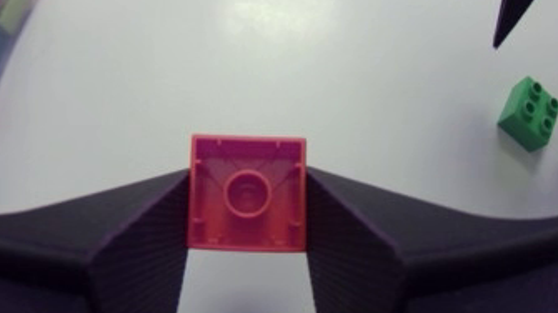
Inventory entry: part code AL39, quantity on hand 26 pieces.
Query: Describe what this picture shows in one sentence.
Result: A dark gripper holds a red toy brick with its hollow underside facing the camera, above a white surface with a green toy brick at the right.
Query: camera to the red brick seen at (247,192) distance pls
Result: 10.4 cm
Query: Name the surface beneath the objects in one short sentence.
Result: It is a smooth, white surface, probably a tabletop.
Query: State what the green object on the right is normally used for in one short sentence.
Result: It is a toy brick used for building things by snapping it together with others.
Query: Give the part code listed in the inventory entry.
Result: AL39
